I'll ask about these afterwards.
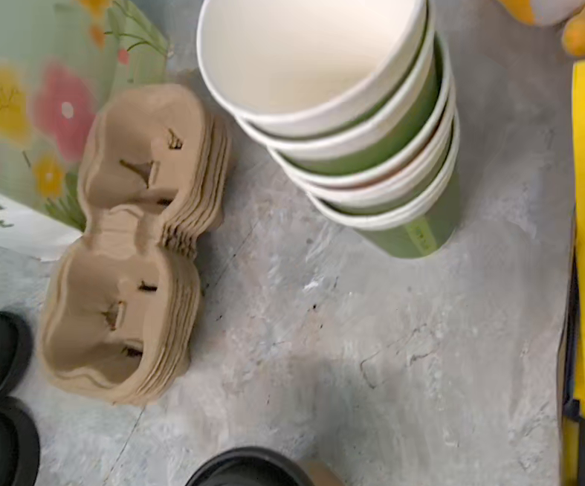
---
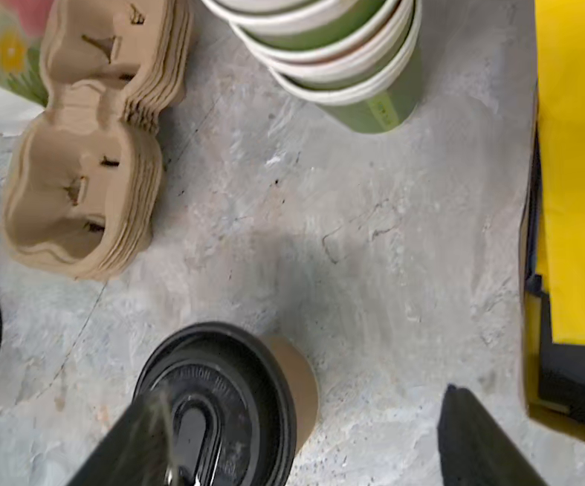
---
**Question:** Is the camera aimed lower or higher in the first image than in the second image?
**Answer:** higher

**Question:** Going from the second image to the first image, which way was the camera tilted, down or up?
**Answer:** up

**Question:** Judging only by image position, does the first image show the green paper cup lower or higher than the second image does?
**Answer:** lower

